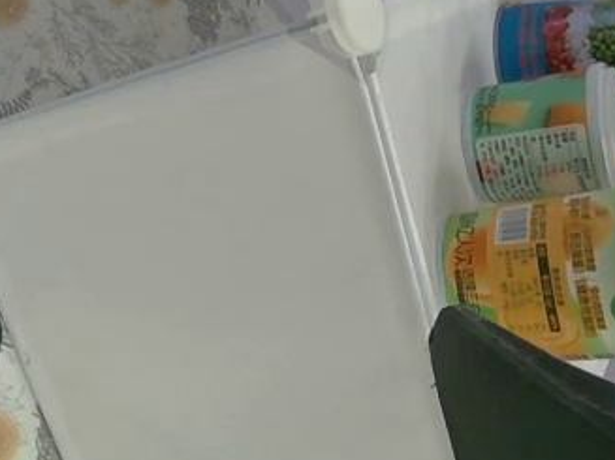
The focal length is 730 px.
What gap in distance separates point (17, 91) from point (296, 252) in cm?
29.2

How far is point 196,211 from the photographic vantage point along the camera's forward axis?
354mm

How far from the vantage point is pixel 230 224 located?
13.67 inches

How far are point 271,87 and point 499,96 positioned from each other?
0.470ft

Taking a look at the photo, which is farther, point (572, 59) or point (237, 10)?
point (237, 10)

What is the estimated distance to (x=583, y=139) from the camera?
36.7 cm

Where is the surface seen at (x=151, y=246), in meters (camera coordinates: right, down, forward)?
(-0.083, 0.009, 0.380)

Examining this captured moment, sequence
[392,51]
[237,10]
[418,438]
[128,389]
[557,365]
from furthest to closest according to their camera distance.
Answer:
[237,10], [128,389], [418,438], [392,51], [557,365]

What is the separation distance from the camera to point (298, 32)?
292mm

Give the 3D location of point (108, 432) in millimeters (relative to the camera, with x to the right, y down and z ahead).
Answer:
(-130, 132, 464)

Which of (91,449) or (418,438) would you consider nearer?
(418,438)

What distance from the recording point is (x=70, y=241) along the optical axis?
0.412 metres

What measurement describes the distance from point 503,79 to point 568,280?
18.7 centimetres

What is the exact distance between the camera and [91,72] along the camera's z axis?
57.3cm

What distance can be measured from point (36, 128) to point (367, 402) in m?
0.228

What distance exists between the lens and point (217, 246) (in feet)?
1.170

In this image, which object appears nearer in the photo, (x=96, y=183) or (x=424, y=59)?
(x=424, y=59)

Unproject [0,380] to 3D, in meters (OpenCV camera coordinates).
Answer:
(-0.208, 0.102, 0.476)

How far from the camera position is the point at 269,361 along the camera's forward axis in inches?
14.49

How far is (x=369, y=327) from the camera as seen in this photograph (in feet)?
1.085

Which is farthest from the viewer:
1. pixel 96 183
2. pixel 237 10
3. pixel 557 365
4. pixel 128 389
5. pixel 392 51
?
pixel 237 10

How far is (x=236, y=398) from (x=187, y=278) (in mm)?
71

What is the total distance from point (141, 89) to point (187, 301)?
11.3 cm
